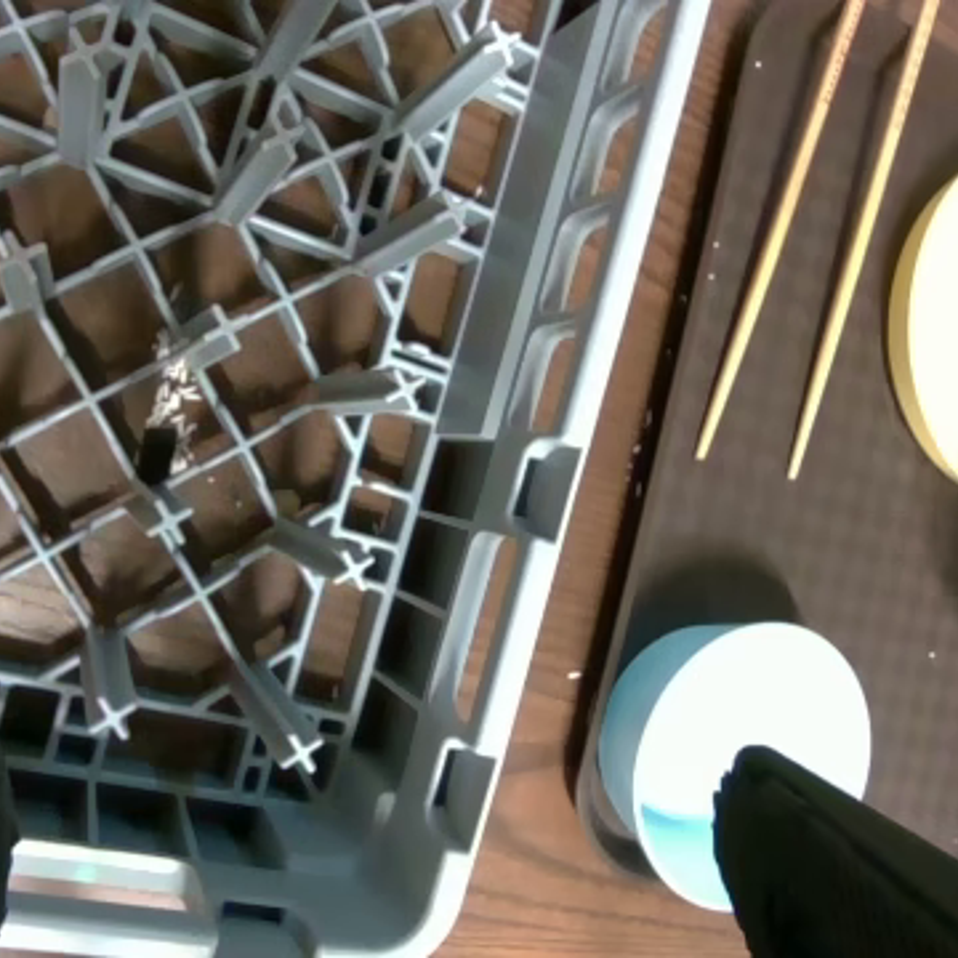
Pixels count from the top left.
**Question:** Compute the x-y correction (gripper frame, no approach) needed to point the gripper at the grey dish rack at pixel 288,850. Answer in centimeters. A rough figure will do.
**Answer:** 3 cm left, 17 cm down.

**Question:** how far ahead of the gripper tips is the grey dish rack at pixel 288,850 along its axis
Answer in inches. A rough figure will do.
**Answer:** 5 in.

